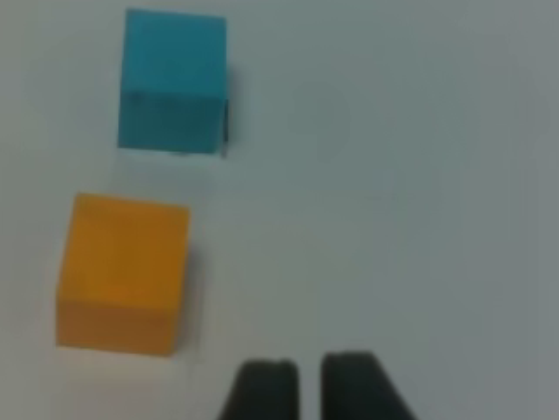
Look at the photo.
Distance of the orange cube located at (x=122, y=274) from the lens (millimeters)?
Roughly 350 millimeters.

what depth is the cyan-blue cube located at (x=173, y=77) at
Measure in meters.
Roughly 0.393 meters.

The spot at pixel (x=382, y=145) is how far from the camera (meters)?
Roughly 0.443 meters.

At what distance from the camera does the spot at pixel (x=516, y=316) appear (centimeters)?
Roughly 40.6 centimeters.

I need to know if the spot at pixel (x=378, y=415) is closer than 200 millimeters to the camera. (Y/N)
Y.

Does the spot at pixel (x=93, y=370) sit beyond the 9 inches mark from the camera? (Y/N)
Y.

